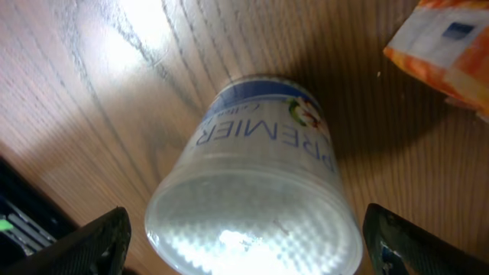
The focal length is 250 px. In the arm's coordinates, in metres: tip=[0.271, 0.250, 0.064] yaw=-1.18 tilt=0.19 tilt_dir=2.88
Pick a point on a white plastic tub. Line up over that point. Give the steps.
White plastic tub: pixel (248, 213)
Going straight down, the gripper lands at: (241, 227)
Offset right in the picture: about 0.002 m
Offset up in the picture: about 0.016 m
Picture right, in the arm's axes = (cos(yaw), sin(yaw)) = (cos(-1.18), sin(-1.18)) = (0.381, -0.925)
Picture up, in the arm's axes = (-sin(yaw), cos(yaw)) = (0.925, 0.381)
Move = offset right * picture right + offset up * picture up = 0.002 * (0.381, -0.925) + 0.016 * (0.925, 0.381) = (0.016, 0.004) m
New position = tip + move = (0.271, 0.250) + (0.016, 0.004) = (0.287, 0.254) m
Distance to move = sqrt(0.016^2 + 0.004^2) = 0.016 m
Already lined up (within 0.02 m)? 0.016 < 0.02, so yes
